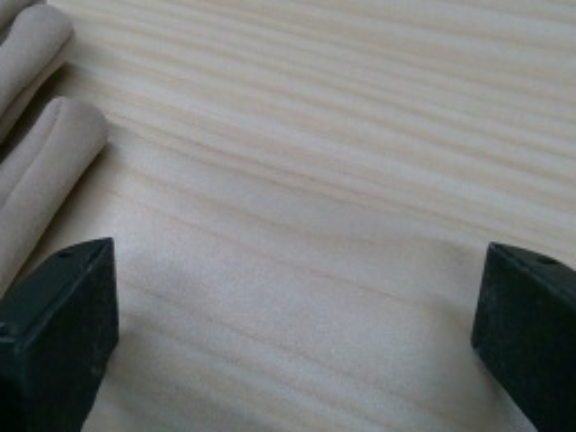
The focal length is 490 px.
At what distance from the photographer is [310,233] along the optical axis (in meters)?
0.120

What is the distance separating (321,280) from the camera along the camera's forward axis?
0.372 ft

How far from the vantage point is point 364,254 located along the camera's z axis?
0.386ft

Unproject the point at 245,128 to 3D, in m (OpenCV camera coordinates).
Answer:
(-0.012, -0.024, 0.135)

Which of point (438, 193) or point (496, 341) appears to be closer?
point (496, 341)

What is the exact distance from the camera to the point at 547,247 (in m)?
0.122

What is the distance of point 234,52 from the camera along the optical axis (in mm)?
150

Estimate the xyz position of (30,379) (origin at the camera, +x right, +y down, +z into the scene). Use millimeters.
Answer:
(-32, 20, 57)

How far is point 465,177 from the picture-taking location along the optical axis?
0.428 feet

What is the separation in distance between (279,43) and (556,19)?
0.089 metres

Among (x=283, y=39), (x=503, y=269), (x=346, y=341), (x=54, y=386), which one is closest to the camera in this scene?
(x=54, y=386)

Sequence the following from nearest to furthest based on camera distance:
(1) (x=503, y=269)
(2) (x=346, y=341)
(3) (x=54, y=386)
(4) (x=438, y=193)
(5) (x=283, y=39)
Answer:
(3) (x=54, y=386) → (1) (x=503, y=269) → (2) (x=346, y=341) → (4) (x=438, y=193) → (5) (x=283, y=39)

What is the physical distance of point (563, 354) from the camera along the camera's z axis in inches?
2.86

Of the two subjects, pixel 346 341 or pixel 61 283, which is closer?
pixel 61 283

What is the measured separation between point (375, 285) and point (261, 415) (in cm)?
3.9

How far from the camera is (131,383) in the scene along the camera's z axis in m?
0.098

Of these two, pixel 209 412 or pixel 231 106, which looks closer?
pixel 209 412

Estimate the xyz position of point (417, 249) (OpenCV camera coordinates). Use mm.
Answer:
(31, 8, 119)

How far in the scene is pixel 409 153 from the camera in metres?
0.134

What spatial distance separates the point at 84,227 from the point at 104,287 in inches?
1.62

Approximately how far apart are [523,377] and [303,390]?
0.041 metres

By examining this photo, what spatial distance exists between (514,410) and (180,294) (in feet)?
0.245

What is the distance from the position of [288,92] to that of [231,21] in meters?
0.035
